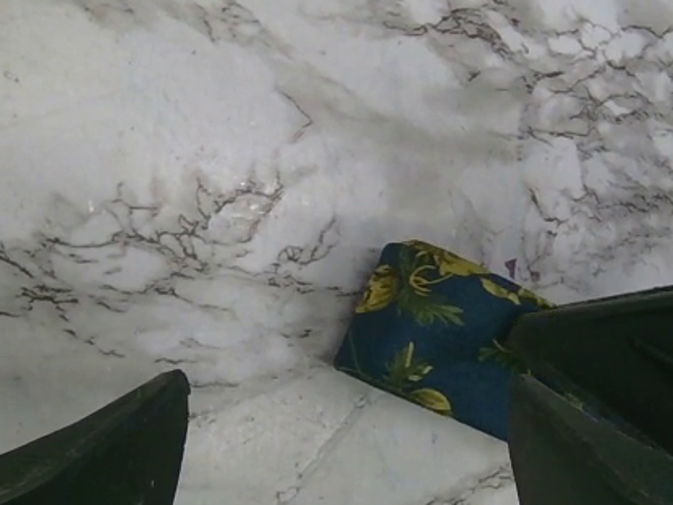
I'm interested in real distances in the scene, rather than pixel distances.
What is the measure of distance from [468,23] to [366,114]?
0.220ft

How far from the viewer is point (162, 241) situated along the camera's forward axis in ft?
0.666

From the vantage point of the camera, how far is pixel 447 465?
270mm

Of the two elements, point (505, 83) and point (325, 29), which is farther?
point (505, 83)

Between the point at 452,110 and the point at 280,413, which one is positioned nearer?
the point at 280,413

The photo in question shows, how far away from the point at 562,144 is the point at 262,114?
6.16 inches

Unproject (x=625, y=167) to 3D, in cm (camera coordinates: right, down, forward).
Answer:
(15.3, -4.5, 33.1)

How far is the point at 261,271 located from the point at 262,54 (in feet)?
0.238

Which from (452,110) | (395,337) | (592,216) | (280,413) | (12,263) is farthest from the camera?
(592,216)

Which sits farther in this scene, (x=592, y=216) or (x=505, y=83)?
(x=592, y=216)

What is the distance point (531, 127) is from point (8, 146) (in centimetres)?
21.2

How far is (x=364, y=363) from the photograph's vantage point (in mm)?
211

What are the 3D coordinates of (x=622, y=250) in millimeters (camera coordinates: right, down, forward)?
(153, -1, 332)

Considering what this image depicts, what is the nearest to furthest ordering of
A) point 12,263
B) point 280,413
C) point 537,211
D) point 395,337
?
point 12,263 → point 395,337 → point 280,413 → point 537,211

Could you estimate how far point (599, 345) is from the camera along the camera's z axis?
178 millimetres

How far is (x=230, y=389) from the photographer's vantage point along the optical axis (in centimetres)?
21.6

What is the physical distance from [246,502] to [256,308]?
69 millimetres

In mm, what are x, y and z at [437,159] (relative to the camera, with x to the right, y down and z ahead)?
(42, -38, 262)

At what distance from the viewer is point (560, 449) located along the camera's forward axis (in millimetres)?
101

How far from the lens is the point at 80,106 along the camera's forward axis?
0.625 ft

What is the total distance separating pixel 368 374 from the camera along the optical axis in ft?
0.692

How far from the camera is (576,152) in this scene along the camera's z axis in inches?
12.17

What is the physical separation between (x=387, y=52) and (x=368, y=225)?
6.6 cm
